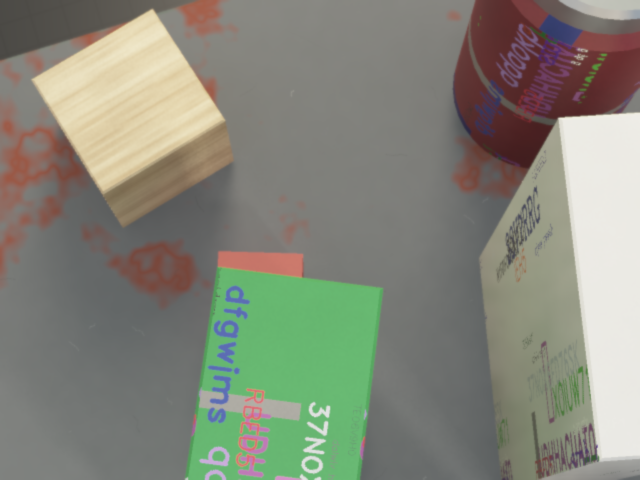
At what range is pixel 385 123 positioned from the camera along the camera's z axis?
0.519 meters

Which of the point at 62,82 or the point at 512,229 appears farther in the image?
the point at 62,82

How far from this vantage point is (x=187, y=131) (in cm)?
46.4

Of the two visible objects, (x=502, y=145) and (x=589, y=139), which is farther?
(x=502, y=145)

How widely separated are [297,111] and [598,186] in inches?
8.08

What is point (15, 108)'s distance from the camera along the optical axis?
520mm

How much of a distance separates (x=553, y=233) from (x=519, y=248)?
5.6 cm

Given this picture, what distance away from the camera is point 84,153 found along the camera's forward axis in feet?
1.516

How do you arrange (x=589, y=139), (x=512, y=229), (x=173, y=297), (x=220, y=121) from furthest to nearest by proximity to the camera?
(x=173, y=297)
(x=220, y=121)
(x=512, y=229)
(x=589, y=139)

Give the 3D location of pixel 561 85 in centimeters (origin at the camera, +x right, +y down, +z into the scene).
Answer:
(7.8, -5.0, 41.9)

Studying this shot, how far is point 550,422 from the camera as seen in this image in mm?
379

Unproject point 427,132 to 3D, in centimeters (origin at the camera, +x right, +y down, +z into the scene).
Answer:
(4.3, -4.3, 51.8)

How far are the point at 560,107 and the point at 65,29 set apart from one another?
934mm

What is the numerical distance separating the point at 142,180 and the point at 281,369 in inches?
6.70

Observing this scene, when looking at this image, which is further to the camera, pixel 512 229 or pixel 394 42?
pixel 394 42

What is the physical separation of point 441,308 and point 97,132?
0.147 metres

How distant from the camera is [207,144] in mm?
477

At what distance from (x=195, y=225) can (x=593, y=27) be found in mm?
192

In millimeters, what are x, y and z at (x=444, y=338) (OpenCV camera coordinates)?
(48, 38, 499)

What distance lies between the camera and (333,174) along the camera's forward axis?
514 mm

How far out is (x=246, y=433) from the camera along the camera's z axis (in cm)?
31.5

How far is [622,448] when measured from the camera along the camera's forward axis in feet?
1.048

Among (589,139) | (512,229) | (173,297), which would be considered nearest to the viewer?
(589,139)
